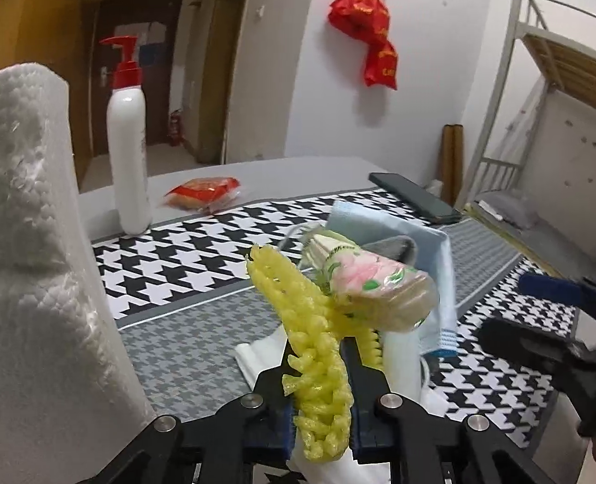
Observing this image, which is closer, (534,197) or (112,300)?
(112,300)

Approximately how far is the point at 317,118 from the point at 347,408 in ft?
4.71

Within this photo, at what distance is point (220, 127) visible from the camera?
2.52m

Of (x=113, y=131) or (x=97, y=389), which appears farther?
(x=113, y=131)

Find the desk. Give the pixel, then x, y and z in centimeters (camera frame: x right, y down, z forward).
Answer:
[188,334], at (-7.5, 6.1, 17.6)

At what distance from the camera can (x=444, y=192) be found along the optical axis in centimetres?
207.6

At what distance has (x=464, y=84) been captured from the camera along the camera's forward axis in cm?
174.1

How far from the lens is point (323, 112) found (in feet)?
4.38

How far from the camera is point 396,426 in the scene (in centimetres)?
6.1

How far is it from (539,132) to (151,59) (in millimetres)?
3938

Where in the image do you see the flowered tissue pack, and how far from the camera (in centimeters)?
(374, 282), 11.5 centimeters

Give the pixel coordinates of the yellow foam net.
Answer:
(318, 358)

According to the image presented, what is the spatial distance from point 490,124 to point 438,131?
0.93m

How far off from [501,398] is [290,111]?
133.8cm

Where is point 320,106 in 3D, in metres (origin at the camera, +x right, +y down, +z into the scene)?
(0.099, -0.676, 1.311)

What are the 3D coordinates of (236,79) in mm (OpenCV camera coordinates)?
(-435, -1115, 1700)

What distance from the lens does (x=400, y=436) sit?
5.6 centimetres

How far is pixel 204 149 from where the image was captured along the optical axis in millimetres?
2615

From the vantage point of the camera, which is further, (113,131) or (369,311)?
(113,131)

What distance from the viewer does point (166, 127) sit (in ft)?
10.53
